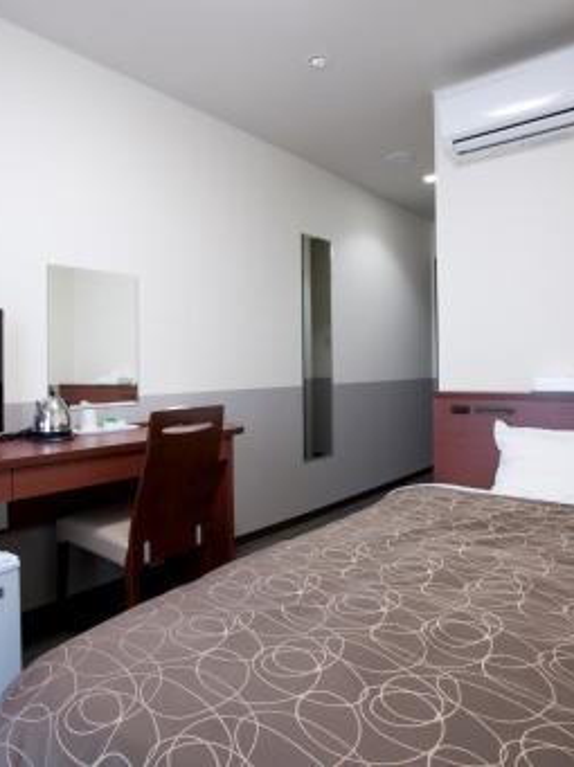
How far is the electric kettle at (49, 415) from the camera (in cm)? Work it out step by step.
Opposite edges: (51, 384), (51, 439)
True size ~ 23.0 cm
Size in pixels = 439 - 384 = 55 px
Focal length ~ 540 px
Distance from the camera = focal length * true size / size in pixels = 540 * 23.0 / 55 = 225.8 cm
